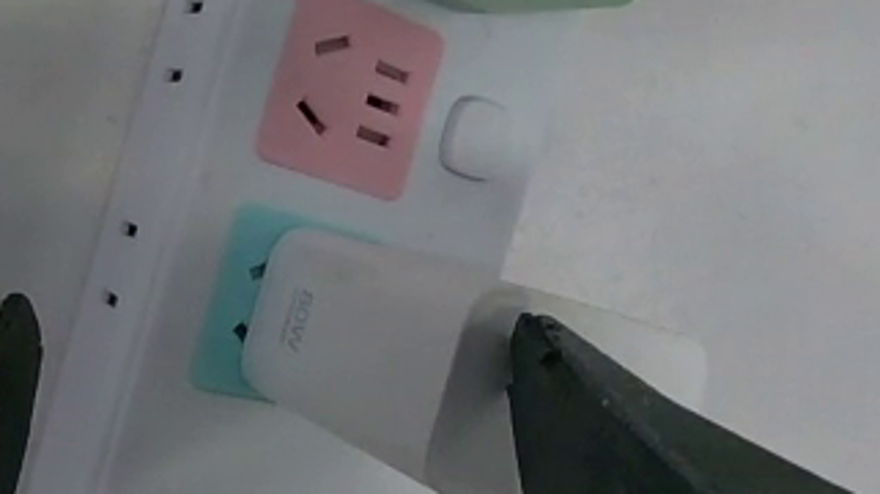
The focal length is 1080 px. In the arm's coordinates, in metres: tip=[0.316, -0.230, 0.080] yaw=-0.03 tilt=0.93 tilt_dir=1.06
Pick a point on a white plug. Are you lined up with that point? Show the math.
White plug: pixel (379, 344)
Spot straight below the gripper: (134, 284)
Error right in the image ≈ 0.019 m
Error up in the image ≈ -0.003 m
Image right, in the arm's axes = (cos(yaw), sin(yaw)) = (cos(-0.03), sin(-0.03)) = (1.000, -0.030)
Image up, in the arm's axes = (-sin(yaw), cos(yaw)) = (0.030, 1.000)
Move = error right · image right + error up · image up = 0.019 · (1.000, -0.030) + (-0.003) · (0.030, 1.000) = (0.019, -0.004) m
New position = tip + move = (0.316, -0.230) + (0.019, -0.004) = (0.335, -0.234) m
Length of the move = √(0.019² + (-0.004)²) = 0.019 m
Lined up (within 0.02 m)? 0.019 < 0.02, so yes
